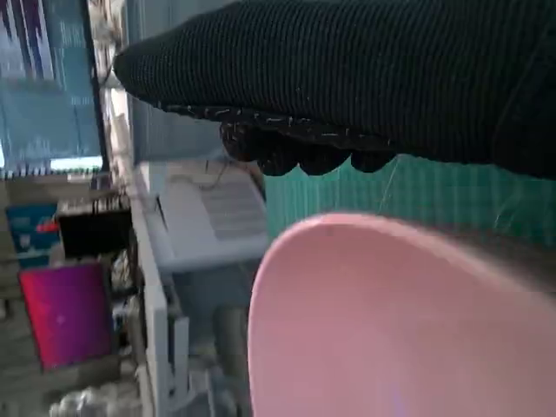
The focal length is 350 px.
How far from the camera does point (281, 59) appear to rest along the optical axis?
0.06 metres

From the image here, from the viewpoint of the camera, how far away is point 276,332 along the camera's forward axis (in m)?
0.15

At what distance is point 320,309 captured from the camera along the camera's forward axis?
149 millimetres

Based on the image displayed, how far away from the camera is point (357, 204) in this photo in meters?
0.30

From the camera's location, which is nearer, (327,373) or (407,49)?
(407,49)

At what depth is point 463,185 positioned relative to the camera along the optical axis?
0.21 meters

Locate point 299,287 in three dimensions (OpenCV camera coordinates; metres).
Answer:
(0.009, 0.032, 0.140)

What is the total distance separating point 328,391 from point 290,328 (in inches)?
1.64

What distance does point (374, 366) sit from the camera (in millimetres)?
164

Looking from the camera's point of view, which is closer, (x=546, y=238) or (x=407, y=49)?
(x=407, y=49)

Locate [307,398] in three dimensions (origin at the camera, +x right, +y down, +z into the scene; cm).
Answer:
(1.5, 9.0, 16.5)

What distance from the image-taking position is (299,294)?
0.468ft

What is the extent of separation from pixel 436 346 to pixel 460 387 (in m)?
0.02

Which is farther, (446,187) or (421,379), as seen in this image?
(446,187)

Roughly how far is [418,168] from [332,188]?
9.9 cm

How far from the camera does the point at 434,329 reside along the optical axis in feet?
0.46

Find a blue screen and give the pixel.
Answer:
(49, 79)

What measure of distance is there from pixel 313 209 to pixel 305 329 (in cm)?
21.4
